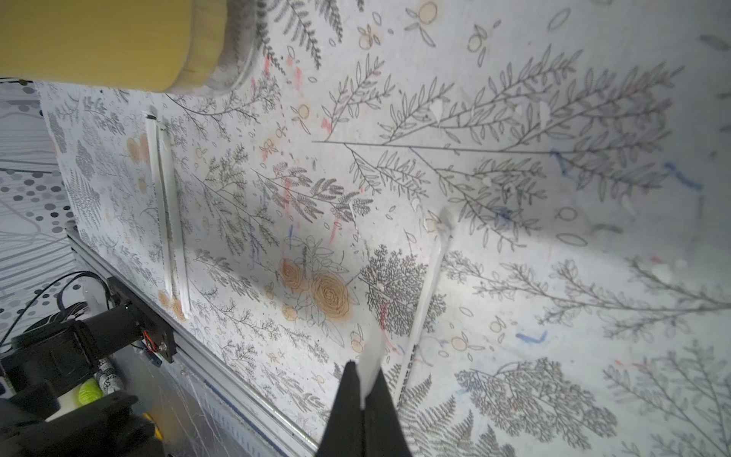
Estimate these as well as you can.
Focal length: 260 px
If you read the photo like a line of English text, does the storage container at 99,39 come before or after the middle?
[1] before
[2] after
1
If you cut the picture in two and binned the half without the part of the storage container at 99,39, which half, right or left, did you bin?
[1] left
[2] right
2
